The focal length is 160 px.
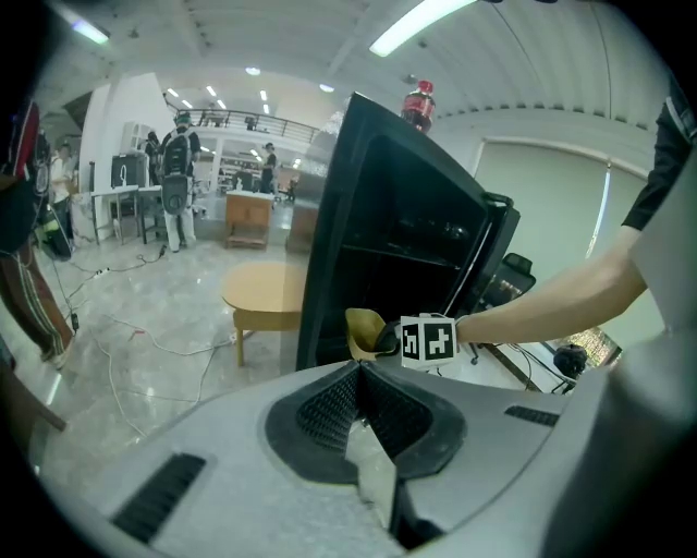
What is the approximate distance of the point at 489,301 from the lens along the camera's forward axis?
4.977ft

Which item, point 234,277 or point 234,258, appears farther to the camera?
point 234,258

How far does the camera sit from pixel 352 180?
0.165 meters

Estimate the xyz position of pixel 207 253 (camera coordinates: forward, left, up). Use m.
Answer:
(1.640, 1.787, 0.310)

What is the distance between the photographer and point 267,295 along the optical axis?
712 millimetres

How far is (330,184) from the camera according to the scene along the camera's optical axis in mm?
159

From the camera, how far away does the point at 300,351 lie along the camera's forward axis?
26.3cm

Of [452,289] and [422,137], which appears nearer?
[422,137]

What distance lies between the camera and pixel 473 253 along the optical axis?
1.091ft

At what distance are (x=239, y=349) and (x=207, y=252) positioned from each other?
5.517 ft

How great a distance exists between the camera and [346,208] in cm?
17.9

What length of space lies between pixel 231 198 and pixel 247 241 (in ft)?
1.932

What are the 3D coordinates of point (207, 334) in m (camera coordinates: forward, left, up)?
(0.845, 0.949, -0.365)

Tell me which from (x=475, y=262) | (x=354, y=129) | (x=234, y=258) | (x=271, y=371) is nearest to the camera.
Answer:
(x=354, y=129)

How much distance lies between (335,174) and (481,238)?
0.354 meters

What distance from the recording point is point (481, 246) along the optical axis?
0.323 meters

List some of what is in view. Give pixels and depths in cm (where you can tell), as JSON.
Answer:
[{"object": "round wooden table", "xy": [266, 298], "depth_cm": 69.6}, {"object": "fridge", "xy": [396, 228]}, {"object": "red bottle", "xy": [419, 102]}, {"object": "container", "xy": [366, 330]}]

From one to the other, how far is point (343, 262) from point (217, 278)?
1.488 m
